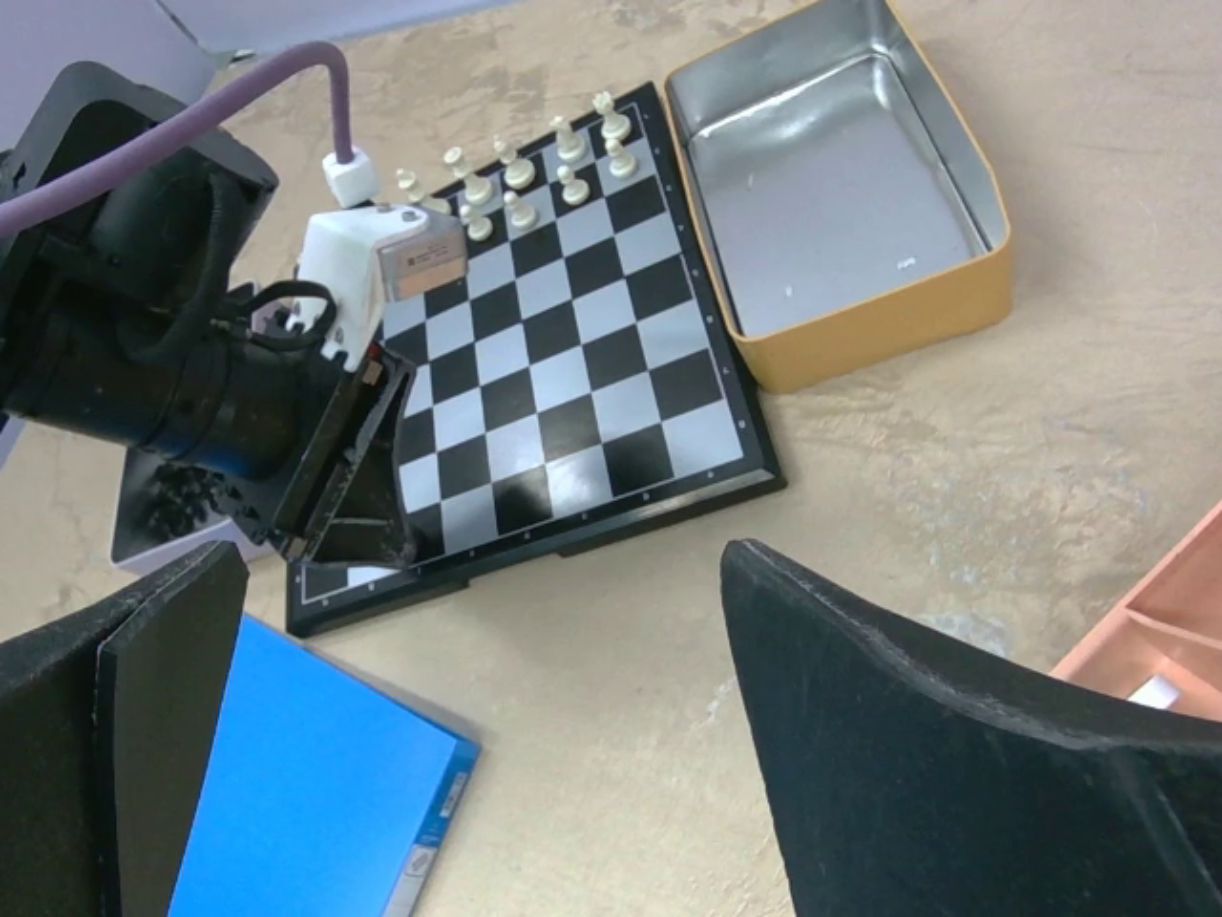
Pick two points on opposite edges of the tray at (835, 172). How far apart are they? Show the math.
Real span ≈ 13.2 cm
Opposite edges: (702, 229), (972, 140)
Apparent span = √((972 - 702)² + (229 - 140)²) = 284 px
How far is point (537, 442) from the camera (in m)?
0.436
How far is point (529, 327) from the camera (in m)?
0.471
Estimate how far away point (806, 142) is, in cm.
44.6
